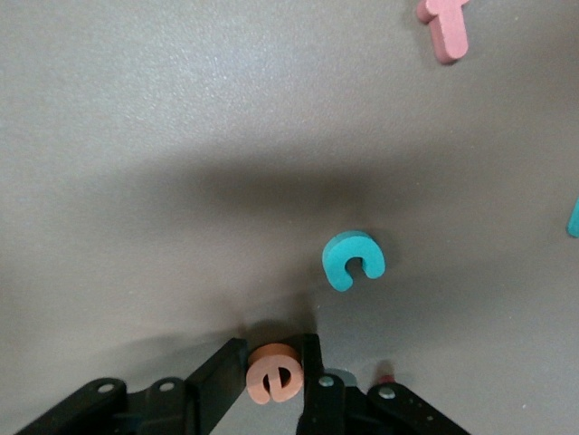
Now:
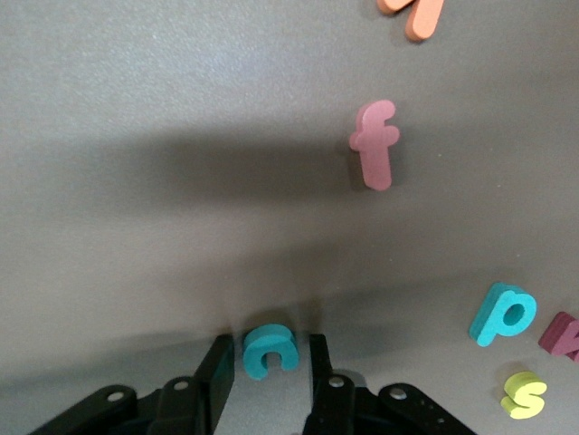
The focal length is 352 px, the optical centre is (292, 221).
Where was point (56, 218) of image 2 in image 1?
[127, 125]
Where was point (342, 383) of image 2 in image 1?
on the gripper
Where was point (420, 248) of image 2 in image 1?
[503, 131]
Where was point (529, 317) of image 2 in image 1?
out of view
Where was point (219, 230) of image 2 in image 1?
[289, 125]
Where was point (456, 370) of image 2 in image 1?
[557, 276]
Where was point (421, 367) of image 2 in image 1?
[516, 274]
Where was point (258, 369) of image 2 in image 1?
[342, 278]
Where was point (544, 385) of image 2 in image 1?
out of view
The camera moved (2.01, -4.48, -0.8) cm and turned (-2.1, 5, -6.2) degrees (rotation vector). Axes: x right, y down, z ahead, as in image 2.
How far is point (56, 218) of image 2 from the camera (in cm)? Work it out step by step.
Match in image 1: (127, 125)
Lens distortion: small
Corrected for the turn = (127, 125) rotated by (2.1, -5, 6.2) degrees = (99, 86)
Disparity in y = 86 − 218 = -132 px
Pixels from centre = 86 − 221 = -135 px
Depth = (focal length × move down − pixels from centre × move ahead) / disparity = (352 × (-4.48) − (-135) × (-0.8)) / (-132) = (-1576.96 − 108) / (-132) = -1684.96 / (-132) = 12.8 cm
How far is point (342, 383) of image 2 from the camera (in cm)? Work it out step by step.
Match in image 1: it moves with the camera, so can't triangulate
Estimated depth ≈ 11.5 cm
